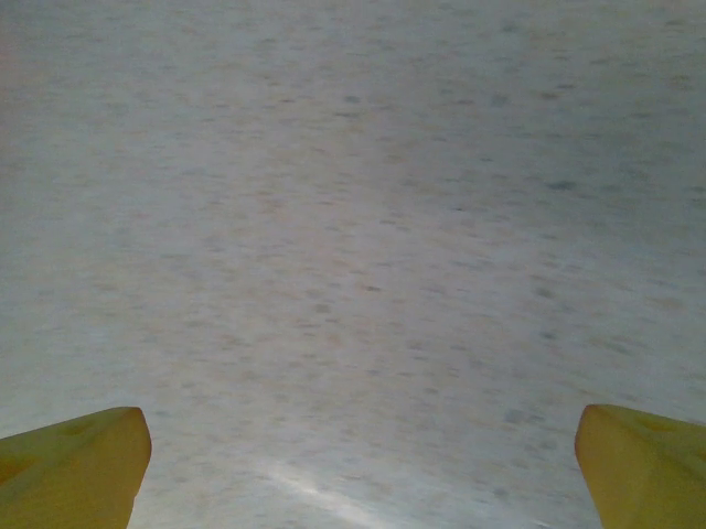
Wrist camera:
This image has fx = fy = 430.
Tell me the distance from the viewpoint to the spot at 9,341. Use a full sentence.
From the viewpoint of this photo, the spot at 9,341 is 32 cm away.
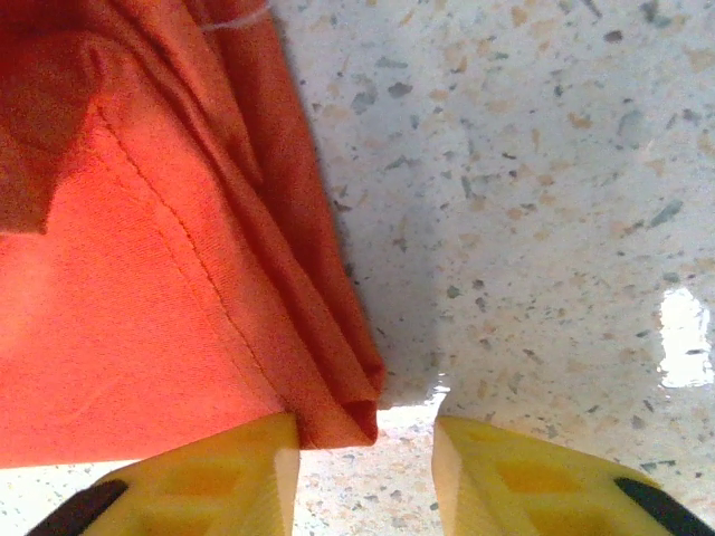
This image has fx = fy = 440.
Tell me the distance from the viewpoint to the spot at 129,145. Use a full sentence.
From the viewpoint of this photo, the spot at 129,145 is 7 cm away.
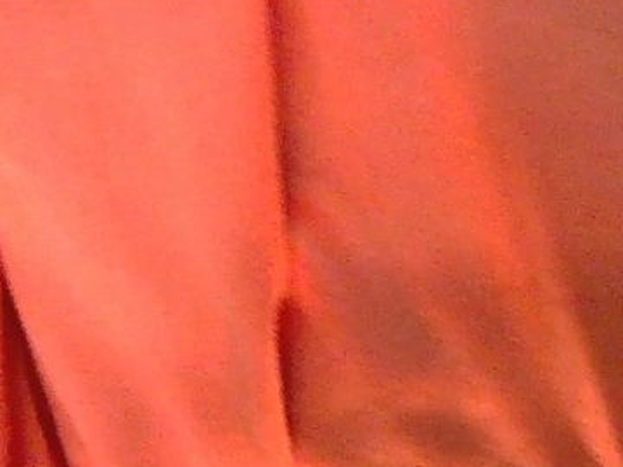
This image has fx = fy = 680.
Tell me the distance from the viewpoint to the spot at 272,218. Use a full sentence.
From the viewpoint of this photo, the spot at 272,218 is 10 cm away.
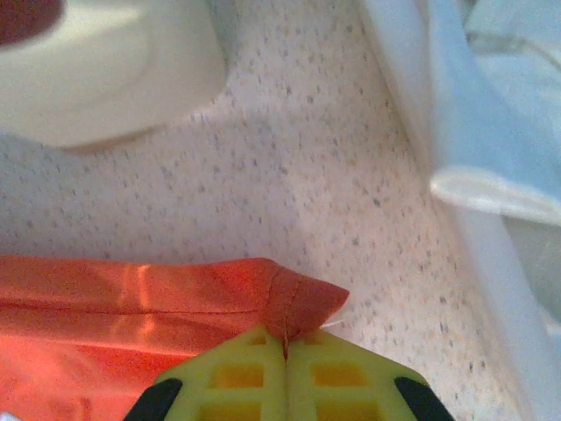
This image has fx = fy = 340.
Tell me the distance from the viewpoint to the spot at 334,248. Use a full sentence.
From the viewpoint of this photo, the spot at 334,248 is 20 cm away.
